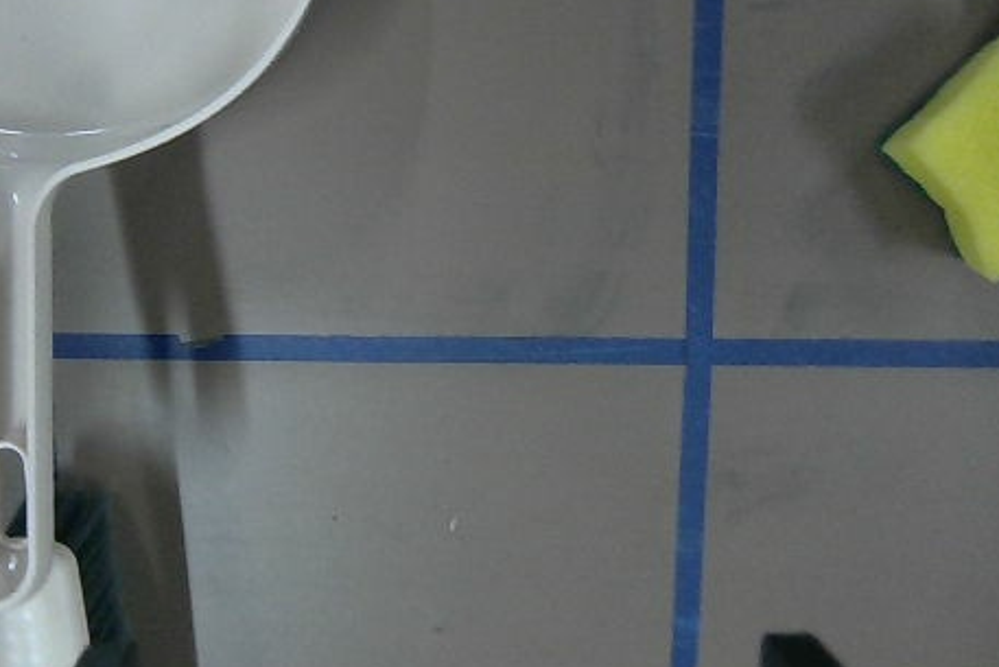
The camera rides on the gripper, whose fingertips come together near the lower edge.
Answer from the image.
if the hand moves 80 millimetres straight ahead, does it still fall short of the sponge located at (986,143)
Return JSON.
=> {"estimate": true}
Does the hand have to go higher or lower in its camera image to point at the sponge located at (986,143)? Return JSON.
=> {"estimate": "up"}
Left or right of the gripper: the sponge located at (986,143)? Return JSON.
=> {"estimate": "right"}
